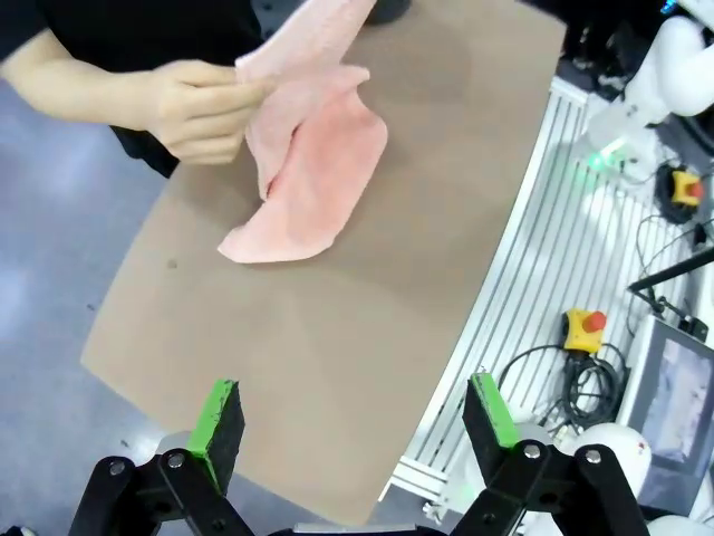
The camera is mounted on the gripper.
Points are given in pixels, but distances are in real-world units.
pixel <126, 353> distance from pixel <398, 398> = 49cm
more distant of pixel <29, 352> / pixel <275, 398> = pixel <29, 352>
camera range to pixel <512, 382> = 76cm
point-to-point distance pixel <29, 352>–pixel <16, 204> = 86cm
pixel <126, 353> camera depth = 64cm
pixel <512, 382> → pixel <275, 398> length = 47cm
